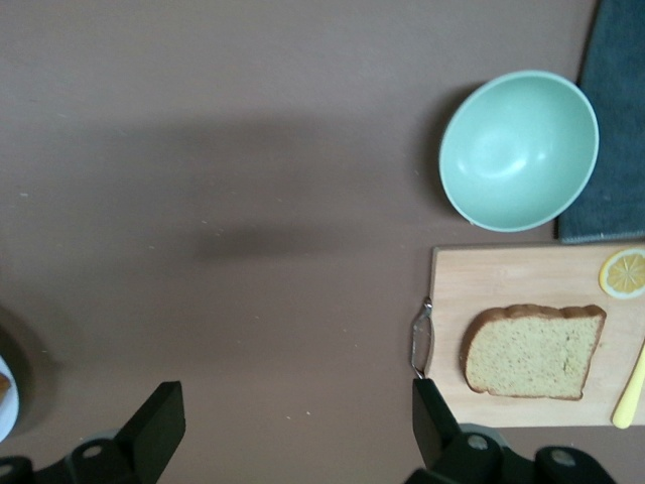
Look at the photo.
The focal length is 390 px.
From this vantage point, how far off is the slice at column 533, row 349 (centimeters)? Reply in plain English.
I'd say 42.3 centimeters.
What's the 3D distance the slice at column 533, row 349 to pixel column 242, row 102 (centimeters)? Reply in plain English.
Straight line: 39.8 centimeters.
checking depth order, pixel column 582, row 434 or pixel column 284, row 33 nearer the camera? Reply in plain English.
Pixel column 284, row 33, by the look of it.
